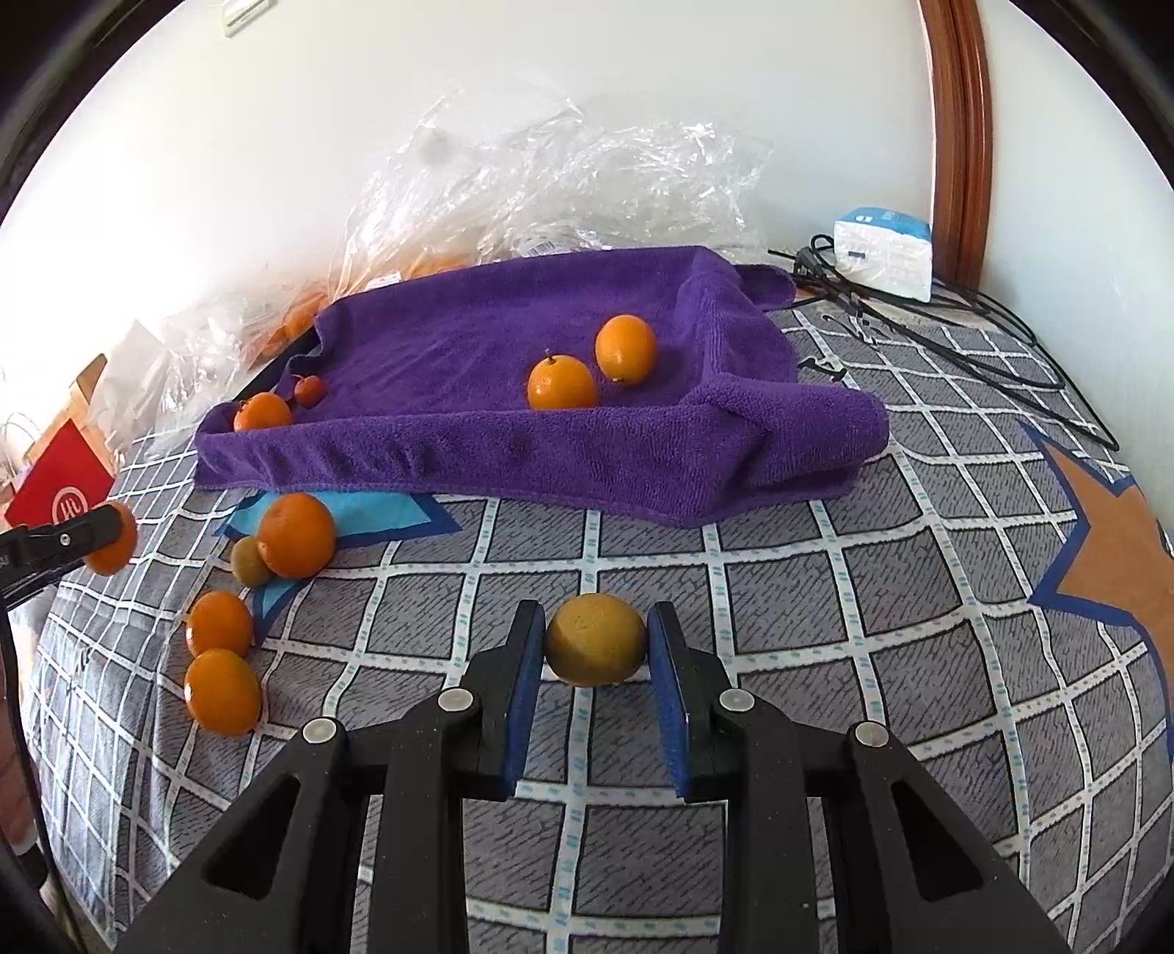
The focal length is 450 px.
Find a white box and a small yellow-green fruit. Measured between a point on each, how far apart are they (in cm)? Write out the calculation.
White box: pixel (885, 253), depth ≈ 27.3 cm
Small yellow-green fruit: pixel (597, 641), depth ≈ 10.8 cm
Offset in the image plane ≈ 33.2 cm
Depth offset = 27.3 − 10.8 = 16.5 cm
Distance = √(offset in the image plane² + depth offset²) = √(33.2² + 16.5²) = 37.1 cm
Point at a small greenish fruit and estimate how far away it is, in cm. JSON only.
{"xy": [249, 561], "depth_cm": 16.1}
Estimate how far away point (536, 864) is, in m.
0.088
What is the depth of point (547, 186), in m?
0.352
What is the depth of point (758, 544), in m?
0.149
